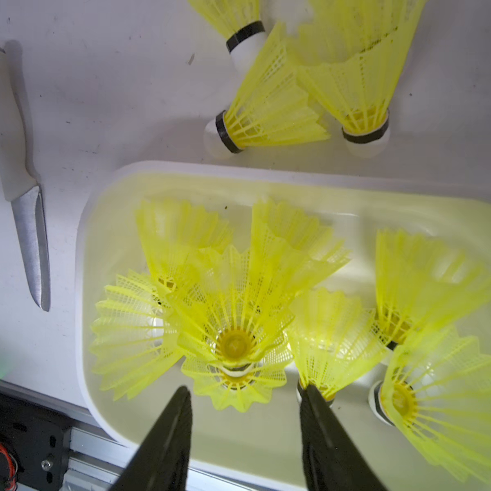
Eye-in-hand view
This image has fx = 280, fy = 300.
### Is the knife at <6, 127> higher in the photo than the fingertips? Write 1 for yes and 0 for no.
1

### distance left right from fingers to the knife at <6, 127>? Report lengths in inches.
7.3 left

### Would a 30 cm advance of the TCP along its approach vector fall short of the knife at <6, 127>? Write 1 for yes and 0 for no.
0

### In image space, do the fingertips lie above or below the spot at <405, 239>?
below

